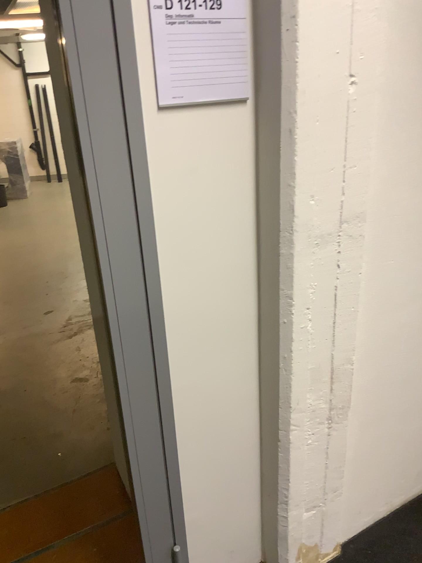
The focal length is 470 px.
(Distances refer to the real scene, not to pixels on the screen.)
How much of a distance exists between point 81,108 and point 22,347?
319 cm

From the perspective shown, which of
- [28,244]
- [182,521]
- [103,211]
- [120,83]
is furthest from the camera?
[28,244]

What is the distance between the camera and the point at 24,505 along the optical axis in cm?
208

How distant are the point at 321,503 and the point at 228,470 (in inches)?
13.4

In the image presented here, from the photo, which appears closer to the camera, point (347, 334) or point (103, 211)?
point (103, 211)

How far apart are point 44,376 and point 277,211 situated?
8.85 ft

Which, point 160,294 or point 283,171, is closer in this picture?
point 283,171

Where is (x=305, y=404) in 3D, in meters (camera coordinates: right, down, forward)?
(0.27, 0.36, 1.30)

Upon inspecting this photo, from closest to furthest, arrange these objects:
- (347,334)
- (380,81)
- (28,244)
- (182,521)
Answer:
(380,81), (347,334), (182,521), (28,244)

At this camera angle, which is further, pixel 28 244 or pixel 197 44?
pixel 28 244

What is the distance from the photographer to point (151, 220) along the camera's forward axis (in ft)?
3.37

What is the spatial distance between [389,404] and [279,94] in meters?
1.07

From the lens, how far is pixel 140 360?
113cm

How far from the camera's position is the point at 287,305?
115 cm

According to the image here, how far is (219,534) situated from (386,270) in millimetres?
969

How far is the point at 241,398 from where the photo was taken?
1.34 m

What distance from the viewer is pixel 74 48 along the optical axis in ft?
2.78

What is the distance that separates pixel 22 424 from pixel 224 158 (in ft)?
7.91

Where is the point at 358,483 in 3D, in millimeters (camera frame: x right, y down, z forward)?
(507, 713, 1600)

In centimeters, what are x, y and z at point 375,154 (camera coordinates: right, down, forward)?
(39, -29, 111)

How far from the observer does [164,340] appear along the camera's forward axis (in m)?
1.15

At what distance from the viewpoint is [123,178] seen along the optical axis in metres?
0.96

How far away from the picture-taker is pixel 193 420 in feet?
4.22
